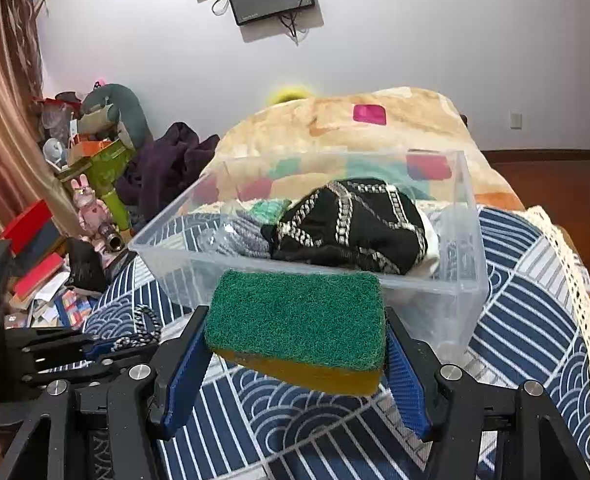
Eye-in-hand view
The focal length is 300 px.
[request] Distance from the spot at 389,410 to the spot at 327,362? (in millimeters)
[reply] Estimated: 99 millimeters.
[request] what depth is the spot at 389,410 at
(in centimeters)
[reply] 15 centimeters.
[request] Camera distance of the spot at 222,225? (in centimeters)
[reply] Estimated at 26 centimeters.
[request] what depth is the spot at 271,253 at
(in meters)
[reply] The camera is 0.23 meters from the spot at 271,253.
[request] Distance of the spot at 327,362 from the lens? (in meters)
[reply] The depth is 0.09 meters.
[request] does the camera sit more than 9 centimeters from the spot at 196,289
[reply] yep
